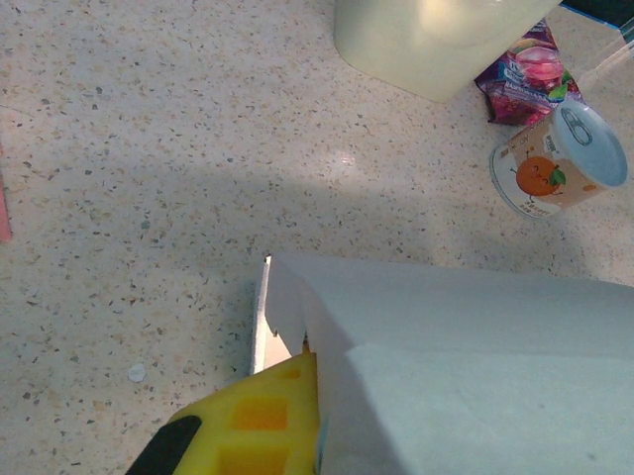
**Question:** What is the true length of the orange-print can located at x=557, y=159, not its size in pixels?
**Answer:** Approximately 9.7 cm.

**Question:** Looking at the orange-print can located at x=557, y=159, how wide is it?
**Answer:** Approximately 6.7 cm.

